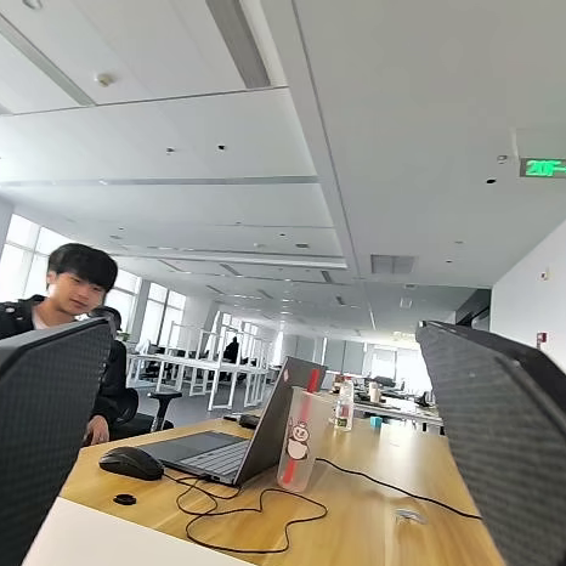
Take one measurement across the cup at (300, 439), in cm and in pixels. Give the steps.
True size ≈ 6.1 cm
Edge pixels: (285, 437), (319, 443)
Apparent size = √((319 − 285)² + (443 − 437)²) = 35 px
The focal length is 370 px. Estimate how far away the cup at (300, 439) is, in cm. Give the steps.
Distance from the camera = focal length × true size / apparent size = 370 × 6.1 / 35 = 64.5 cm
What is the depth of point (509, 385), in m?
0.061
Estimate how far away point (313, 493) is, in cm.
63.5
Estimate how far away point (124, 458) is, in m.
0.599
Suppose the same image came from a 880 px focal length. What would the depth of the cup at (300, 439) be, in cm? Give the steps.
Distance from the camera = focal length × true size / apparent size = 880 × 6.1 / 35 = 153.4 cm
